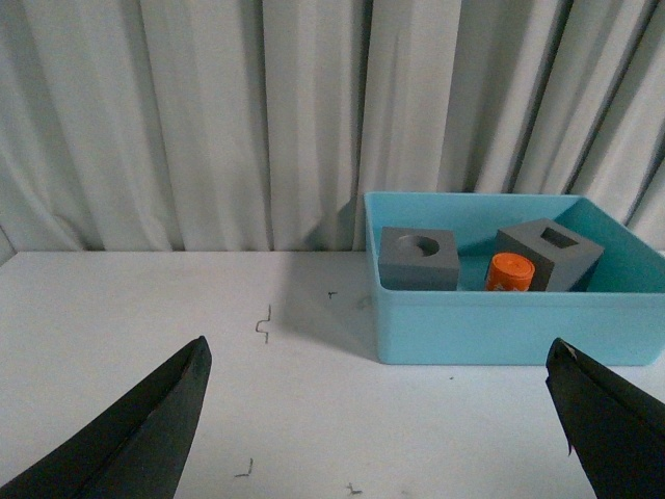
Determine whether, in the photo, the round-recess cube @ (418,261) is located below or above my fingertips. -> Above.
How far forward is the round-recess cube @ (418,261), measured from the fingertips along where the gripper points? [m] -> 0.307 m.
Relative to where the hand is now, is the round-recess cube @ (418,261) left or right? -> Right.
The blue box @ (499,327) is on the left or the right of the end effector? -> Right.
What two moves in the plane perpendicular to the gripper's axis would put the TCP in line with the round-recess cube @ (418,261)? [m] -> 0.084 m to the right, then 0.160 m down.
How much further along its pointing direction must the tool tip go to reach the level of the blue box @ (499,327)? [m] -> 0.238 m.
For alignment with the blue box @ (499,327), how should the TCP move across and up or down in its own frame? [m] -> 0.156 m to the right, then 0.195 m down.
